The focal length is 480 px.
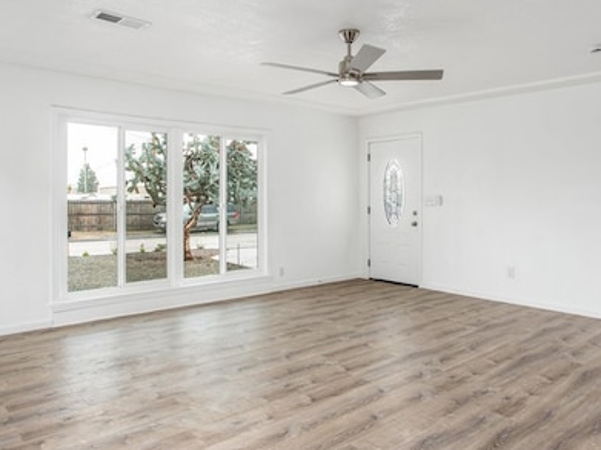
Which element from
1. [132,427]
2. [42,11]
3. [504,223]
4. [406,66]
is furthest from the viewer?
[504,223]

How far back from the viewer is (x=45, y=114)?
503cm

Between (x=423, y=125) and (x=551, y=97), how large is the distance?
1.82 metres

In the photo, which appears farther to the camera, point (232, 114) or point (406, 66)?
point (232, 114)

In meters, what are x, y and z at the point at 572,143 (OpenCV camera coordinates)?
(3.13, -0.94, 5.25)

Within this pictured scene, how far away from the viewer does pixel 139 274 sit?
580 centimetres

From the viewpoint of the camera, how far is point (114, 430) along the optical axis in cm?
292

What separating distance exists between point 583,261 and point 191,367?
4.32 m

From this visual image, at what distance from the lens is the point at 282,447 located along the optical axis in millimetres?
2652

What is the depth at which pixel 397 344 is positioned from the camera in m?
4.35

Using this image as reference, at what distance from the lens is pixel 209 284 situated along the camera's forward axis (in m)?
6.20

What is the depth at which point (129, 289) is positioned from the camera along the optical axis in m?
5.68

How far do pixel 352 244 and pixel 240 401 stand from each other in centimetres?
473

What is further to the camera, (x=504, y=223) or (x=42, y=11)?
(x=504, y=223)

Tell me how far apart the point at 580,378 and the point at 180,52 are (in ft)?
14.0

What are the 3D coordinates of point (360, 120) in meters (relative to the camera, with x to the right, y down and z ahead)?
(0.99, -1.71, 7.68)

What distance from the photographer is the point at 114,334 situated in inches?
192

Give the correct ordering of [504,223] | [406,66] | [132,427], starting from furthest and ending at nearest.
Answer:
[504,223] > [406,66] > [132,427]

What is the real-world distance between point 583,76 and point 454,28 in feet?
7.05

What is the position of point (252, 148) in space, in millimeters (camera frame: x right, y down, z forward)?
(-639, -1069, 6657)

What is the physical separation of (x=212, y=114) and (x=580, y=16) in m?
4.26

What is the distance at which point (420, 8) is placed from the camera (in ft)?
10.4

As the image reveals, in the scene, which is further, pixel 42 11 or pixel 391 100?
pixel 391 100
